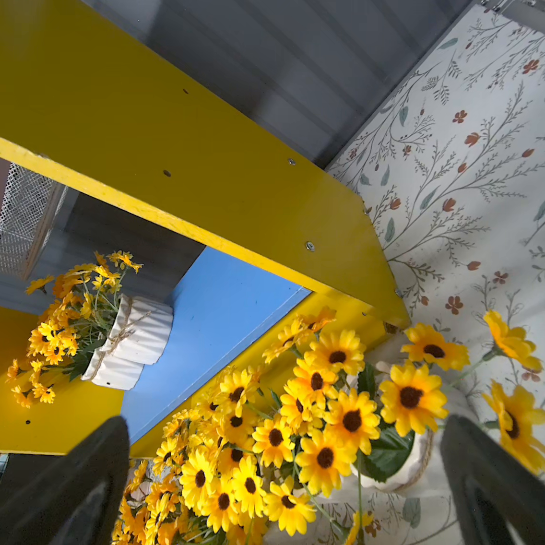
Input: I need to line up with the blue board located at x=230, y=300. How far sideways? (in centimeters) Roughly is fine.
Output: left: 7
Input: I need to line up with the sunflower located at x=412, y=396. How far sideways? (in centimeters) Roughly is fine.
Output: right: 7
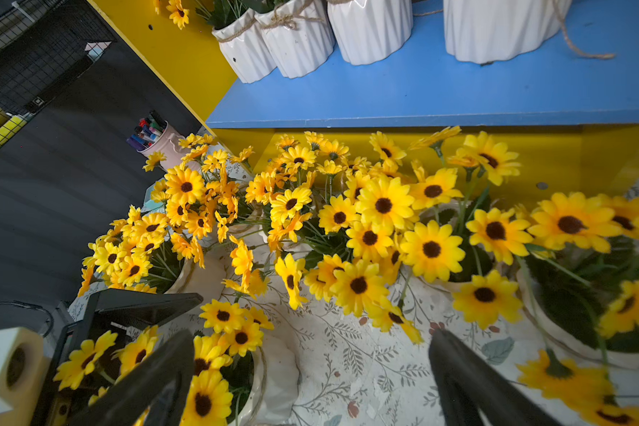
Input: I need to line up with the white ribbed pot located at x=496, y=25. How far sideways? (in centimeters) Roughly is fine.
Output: right: 14
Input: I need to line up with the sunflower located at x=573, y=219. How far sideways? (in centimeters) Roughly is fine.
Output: right: 15
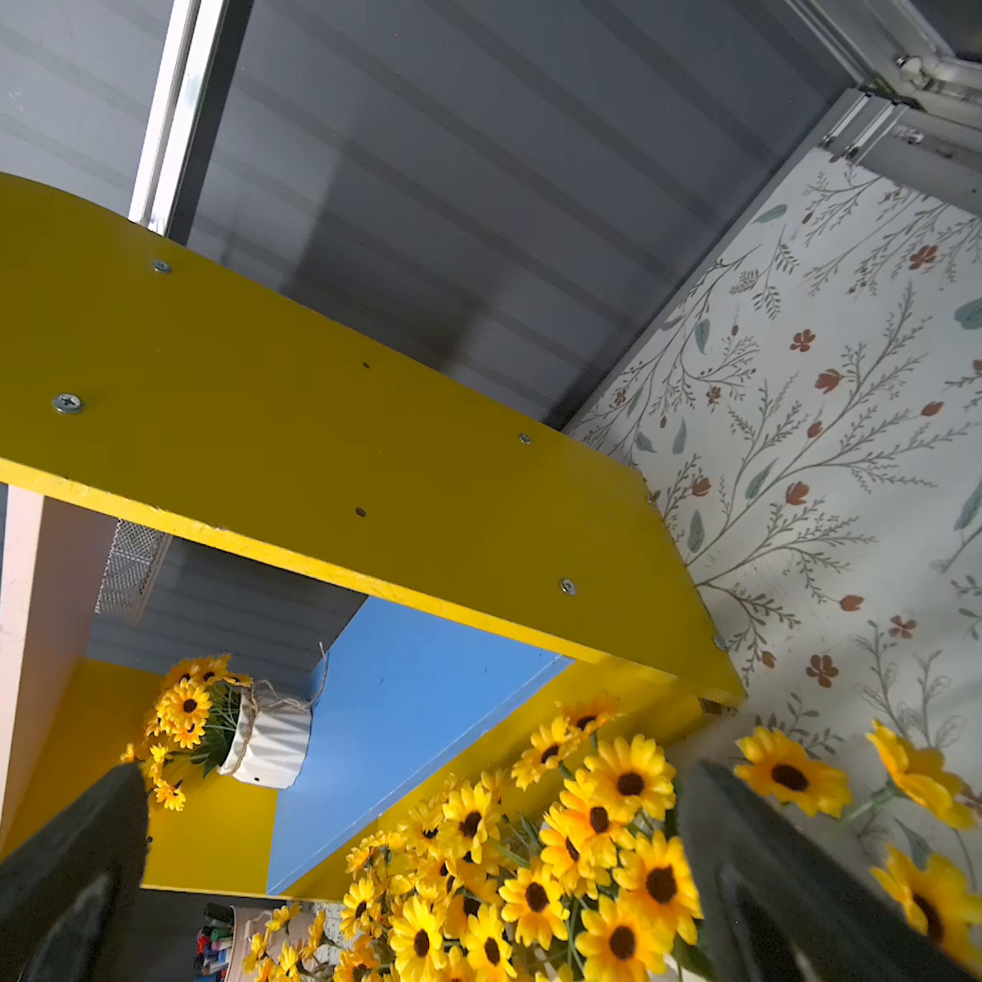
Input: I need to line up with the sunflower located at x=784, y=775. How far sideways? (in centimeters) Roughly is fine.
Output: right: 14
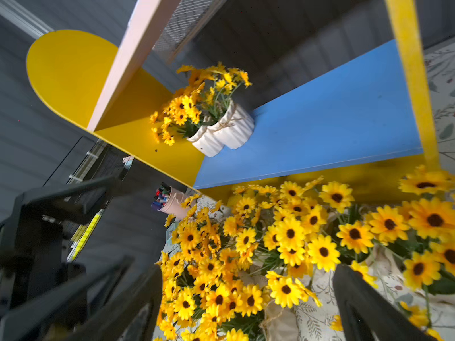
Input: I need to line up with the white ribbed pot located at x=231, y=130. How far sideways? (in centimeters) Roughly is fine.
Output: left: 5
